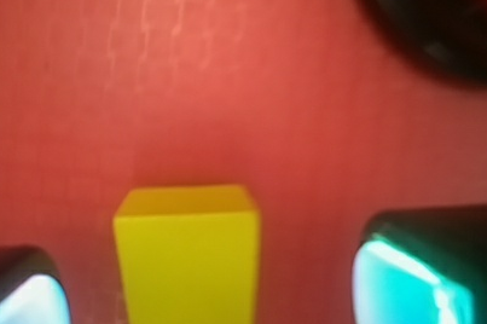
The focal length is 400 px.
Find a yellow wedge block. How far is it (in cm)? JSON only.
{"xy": [187, 239], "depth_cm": 8.4}
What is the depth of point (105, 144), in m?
0.107
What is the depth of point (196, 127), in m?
0.108
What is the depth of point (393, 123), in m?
0.109
